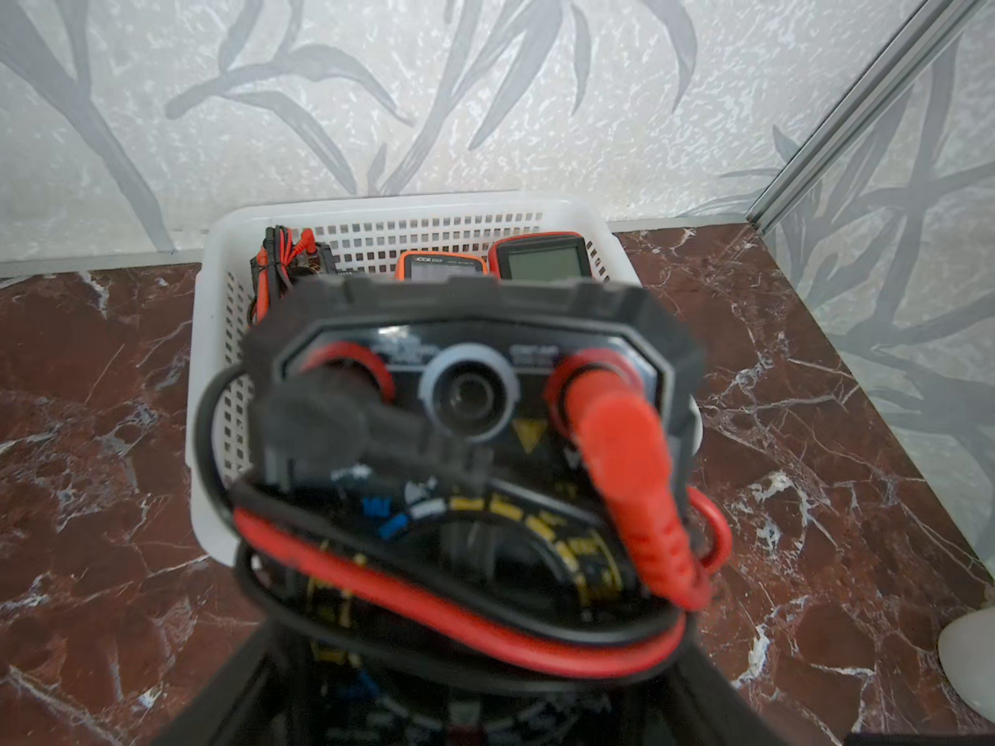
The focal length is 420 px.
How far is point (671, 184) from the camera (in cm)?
57.6
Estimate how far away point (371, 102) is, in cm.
39.3
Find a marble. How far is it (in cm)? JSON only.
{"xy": [60, 617], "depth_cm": 29.1}
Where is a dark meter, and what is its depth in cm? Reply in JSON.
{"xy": [540, 255], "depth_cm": 36.2}
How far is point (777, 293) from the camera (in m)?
0.551
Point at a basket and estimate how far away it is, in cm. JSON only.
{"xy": [370, 229], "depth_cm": 38.3}
